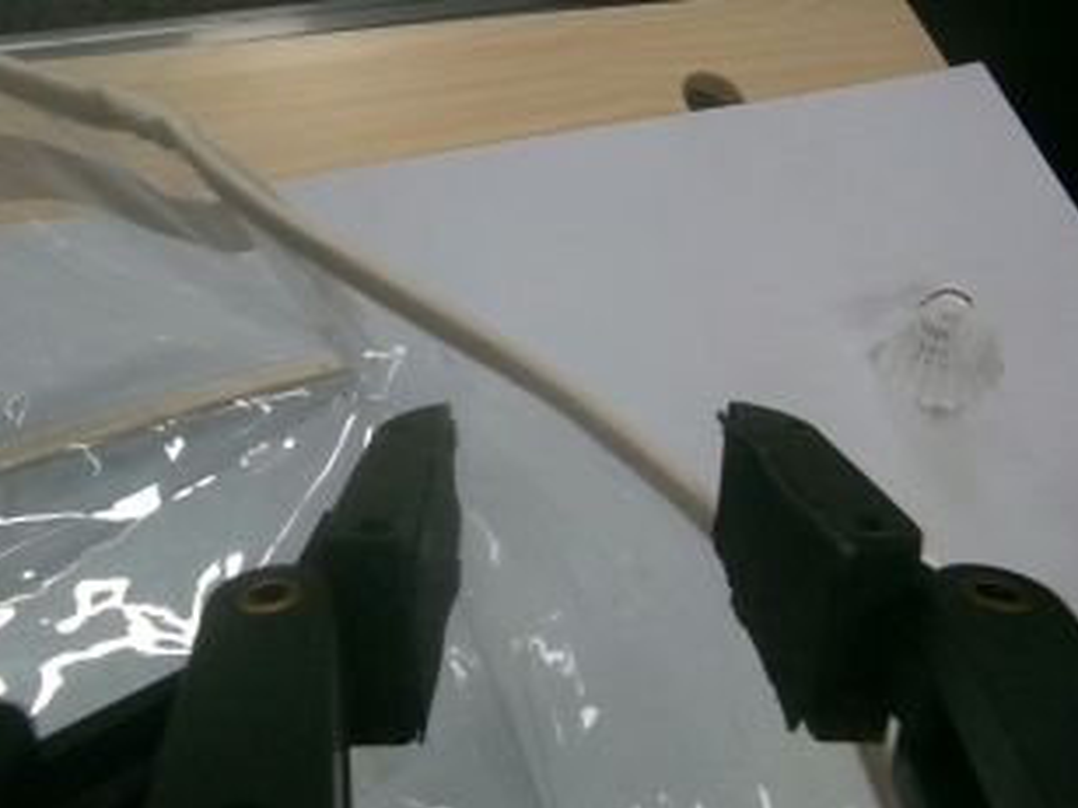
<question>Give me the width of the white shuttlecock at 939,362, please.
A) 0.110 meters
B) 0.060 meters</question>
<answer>B)</answer>
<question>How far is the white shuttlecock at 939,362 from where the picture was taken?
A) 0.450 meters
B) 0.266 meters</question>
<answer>A)</answer>
